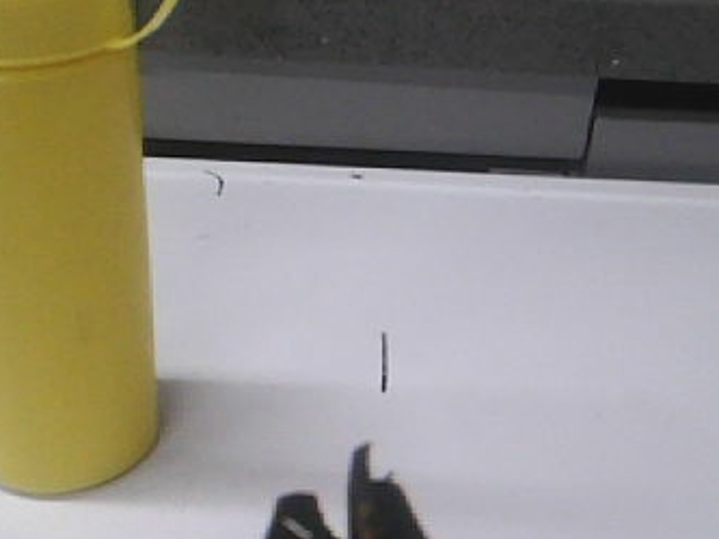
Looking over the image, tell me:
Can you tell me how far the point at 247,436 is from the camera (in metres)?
0.364

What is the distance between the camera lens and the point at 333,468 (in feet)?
1.159

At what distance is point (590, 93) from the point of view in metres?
0.536

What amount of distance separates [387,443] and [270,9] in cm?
23.1

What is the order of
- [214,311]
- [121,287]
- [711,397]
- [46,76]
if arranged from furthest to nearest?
[214,311] → [711,397] → [121,287] → [46,76]

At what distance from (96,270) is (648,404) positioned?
8.25 inches

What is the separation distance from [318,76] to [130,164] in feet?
0.808

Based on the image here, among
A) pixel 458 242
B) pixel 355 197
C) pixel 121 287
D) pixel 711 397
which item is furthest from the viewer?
pixel 355 197

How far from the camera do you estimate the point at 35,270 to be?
0.951 ft

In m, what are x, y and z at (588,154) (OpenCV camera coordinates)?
(0.118, -0.060, 0.554)

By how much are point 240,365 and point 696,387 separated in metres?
0.171

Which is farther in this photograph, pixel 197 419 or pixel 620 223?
pixel 620 223

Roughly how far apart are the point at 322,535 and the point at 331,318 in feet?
1.080

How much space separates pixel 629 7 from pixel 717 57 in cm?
4.9

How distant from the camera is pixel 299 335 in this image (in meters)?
0.420

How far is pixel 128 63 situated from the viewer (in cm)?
28.2

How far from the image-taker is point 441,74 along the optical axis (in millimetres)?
525

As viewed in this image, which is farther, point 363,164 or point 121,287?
point 363,164

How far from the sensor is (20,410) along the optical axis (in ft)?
1.036

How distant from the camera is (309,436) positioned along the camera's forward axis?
36.6 centimetres

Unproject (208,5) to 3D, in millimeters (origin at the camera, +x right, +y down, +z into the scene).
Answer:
(-71, -124, 499)

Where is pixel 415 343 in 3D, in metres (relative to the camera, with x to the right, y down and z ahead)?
(0.022, 0.029, 0.418)
